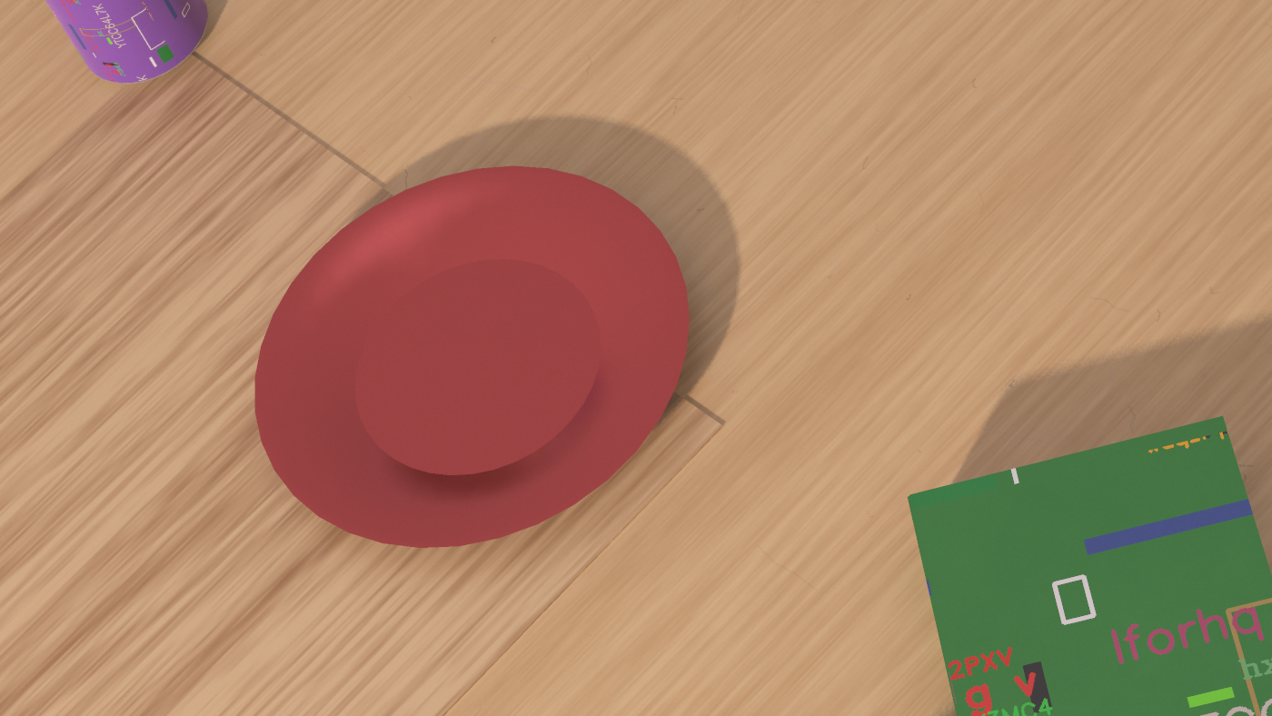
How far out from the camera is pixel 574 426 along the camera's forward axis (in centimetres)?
124.2

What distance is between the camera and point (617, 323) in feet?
4.15

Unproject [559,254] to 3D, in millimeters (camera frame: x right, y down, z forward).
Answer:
(-34, -45, 1293)

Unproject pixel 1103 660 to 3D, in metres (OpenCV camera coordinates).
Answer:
(0.174, 0.112, 1.092)

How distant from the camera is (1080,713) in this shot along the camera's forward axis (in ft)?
3.55

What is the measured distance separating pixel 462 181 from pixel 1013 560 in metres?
0.34

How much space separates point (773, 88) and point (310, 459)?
10.60 inches

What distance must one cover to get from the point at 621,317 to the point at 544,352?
3.7 centimetres

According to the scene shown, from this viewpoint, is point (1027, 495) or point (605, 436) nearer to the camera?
point (1027, 495)

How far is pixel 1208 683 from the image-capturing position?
1076mm

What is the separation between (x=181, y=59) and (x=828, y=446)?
1.328 feet

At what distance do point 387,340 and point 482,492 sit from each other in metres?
0.10

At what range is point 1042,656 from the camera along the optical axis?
1099 mm

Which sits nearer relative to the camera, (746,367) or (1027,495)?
(1027,495)

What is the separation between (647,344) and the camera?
124.8cm

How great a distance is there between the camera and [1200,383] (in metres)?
1.19

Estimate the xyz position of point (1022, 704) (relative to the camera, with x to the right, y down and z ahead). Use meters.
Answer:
(0.144, 0.129, 1.090)

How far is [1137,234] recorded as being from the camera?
123.3 cm

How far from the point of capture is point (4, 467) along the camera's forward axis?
4.313 ft

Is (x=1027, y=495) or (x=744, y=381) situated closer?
(x=1027, y=495)

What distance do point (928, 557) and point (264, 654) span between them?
28.7 centimetres
